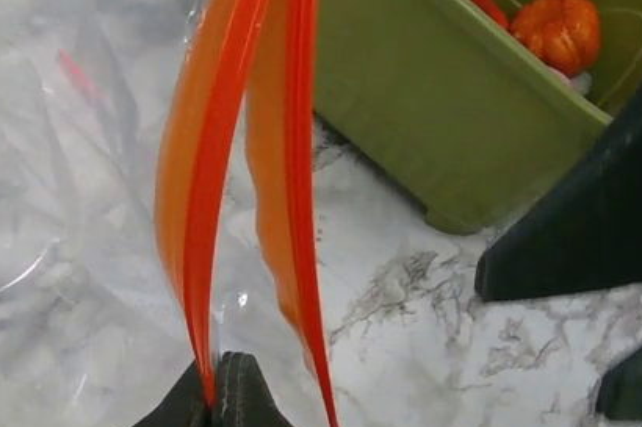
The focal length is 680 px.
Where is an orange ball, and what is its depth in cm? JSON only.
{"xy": [555, 32], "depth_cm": 55.6}
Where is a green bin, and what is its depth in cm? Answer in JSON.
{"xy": [429, 102], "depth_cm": 44.8}
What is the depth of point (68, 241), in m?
0.407
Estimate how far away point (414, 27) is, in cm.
41.2
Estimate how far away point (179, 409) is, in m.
0.107
